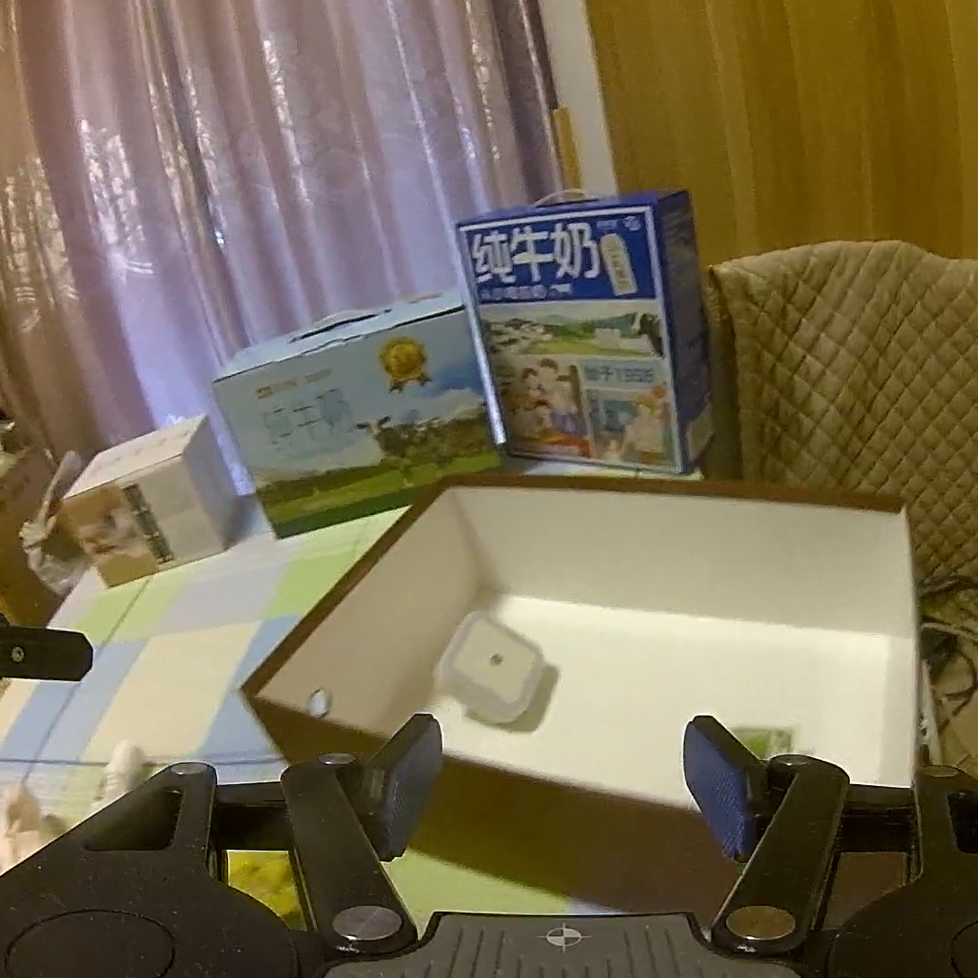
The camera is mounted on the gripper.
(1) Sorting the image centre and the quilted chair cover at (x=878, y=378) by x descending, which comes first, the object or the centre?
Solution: the object
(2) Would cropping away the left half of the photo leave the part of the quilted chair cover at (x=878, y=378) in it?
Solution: yes
